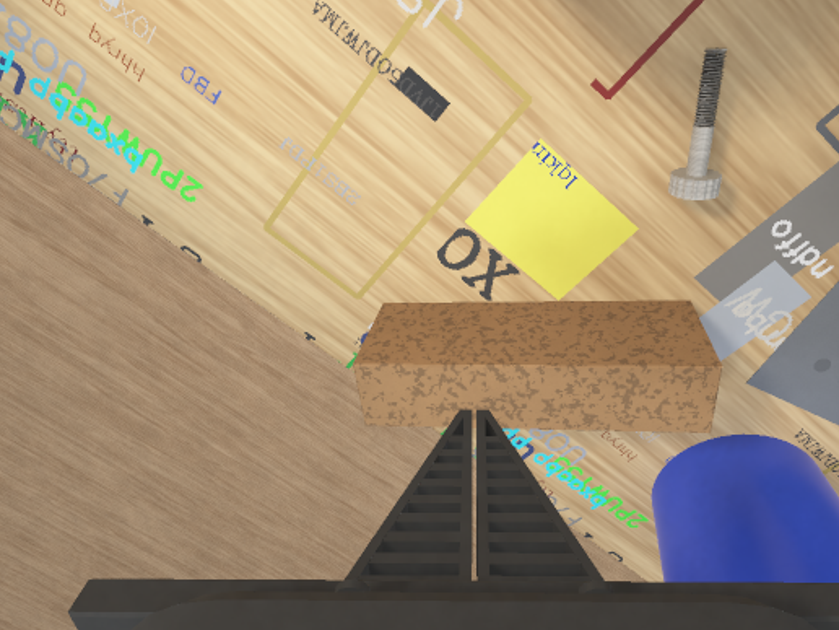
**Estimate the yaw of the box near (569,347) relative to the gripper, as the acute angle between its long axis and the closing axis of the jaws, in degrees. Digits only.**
4

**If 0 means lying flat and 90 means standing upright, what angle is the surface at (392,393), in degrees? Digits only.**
0

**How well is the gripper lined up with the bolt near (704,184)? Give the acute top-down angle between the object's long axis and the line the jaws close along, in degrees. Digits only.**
88

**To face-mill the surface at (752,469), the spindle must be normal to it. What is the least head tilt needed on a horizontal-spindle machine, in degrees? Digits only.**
3

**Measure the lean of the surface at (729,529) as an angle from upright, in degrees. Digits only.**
2

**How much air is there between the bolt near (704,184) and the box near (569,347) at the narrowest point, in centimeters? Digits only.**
5

